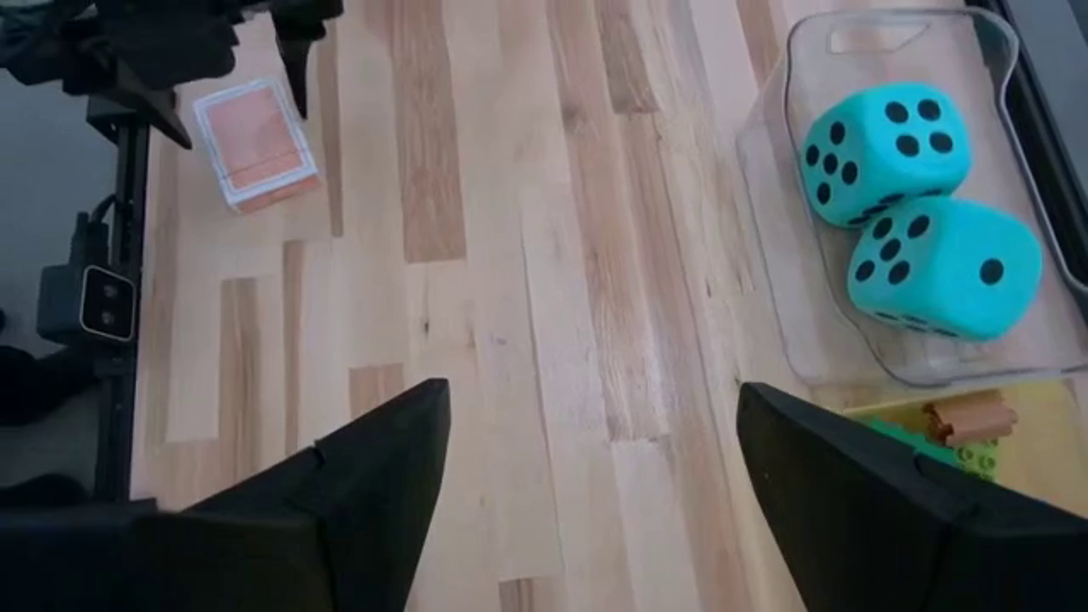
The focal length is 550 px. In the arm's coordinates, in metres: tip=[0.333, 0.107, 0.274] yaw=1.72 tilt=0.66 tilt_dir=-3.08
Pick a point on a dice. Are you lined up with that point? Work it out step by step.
Dice: at (886, 150)
Spot straight below the gripper: (530, 456)
Offset right in the picture ≈ 0.237 m
Offset up in the picture ≈ 0.201 m
Picture right, in the arm's axes = (cos(yaw), sin(yaw)) = (cos(1.72), sin(1.72)) = (-0.149, 0.989)
Picture up, in the arm's axes = (-sin(yaw), cos(yaw)) = (-0.989, -0.149)
Move = offset right × picture right + offset up × picture up = 0.237 × (-0.149, 0.989) + 0.201 × (-0.989, -0.149) = (-0.234, 0.204) m
New position = tip + move = (0.333, 0.107) + (-0.234, 0.204) = (0.099, 0.311) m
Distance to move = √((-0.234)² + 0.204²) = 0.310 m
Lined up (within 0.02 m)? 0.310 ≥ 0.02, so no
